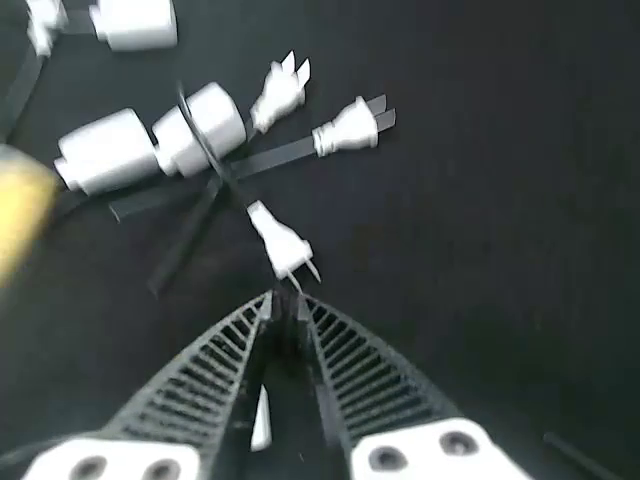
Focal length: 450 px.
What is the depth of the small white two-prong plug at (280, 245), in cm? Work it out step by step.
Actual size: about 2.1 cm
Edge pixels: (266, 252), (299, 237)
Size in the image = sqrt((299 - 266)^2 + (252 - 237)^2) = 36 px
Distance from the camera = focal length * actual size / size in the image = 450 * 2.1 / 36 = 26.2 cm
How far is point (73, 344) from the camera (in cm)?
24.7
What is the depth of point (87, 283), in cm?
25.9
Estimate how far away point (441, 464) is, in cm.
7.3
